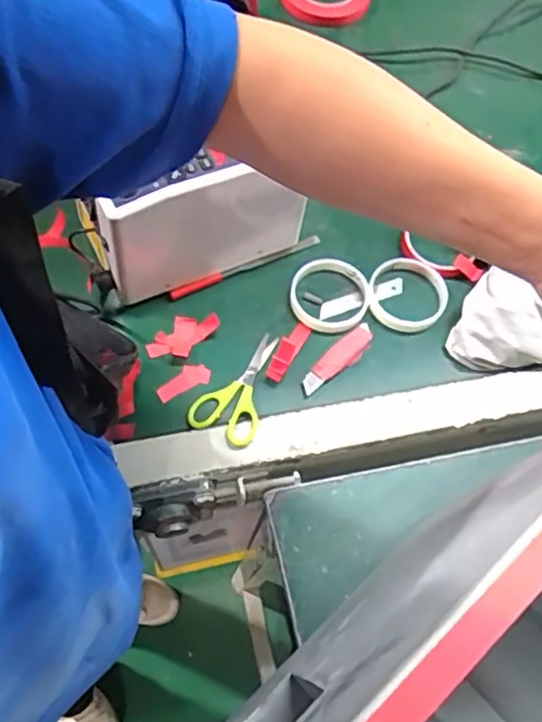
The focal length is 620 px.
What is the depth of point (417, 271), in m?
0.665
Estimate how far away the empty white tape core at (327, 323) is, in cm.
67.3
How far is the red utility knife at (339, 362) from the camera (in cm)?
64.6
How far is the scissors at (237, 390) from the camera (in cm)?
62.2
